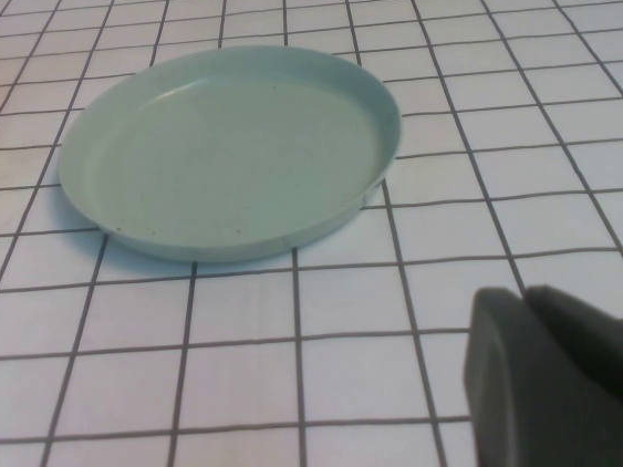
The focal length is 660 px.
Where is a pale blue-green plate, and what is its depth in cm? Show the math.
Location: (228, 154)
Opposite edges: (61, 153), (394, 153)
Size in the image = 394 - 61 = 333 px
Actual size ≈ 17.9 cm
Depth = focal length × actual size / size in the image = 660 × 17.9 / 333 = 35.5 cm
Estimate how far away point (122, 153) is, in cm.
38.8
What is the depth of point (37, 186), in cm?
37.9
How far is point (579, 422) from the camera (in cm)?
7.7
